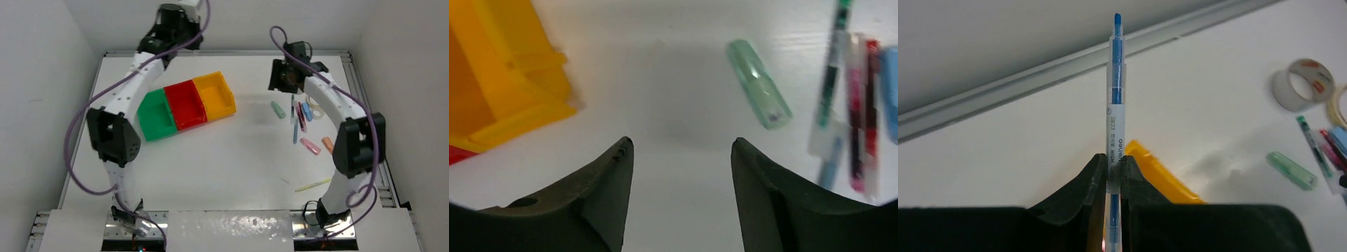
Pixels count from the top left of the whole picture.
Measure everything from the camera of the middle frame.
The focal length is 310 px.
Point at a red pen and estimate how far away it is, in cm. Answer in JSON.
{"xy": [871, 93], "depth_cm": 25.7}
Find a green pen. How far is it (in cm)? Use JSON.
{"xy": [833, 66], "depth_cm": 26.0}
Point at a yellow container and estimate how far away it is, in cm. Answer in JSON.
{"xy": [478, 62], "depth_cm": 33.0}
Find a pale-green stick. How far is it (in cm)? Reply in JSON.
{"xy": [759, 84], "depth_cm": 26.8}
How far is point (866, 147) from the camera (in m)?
0.266
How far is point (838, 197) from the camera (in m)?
0.076
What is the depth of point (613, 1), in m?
0.291
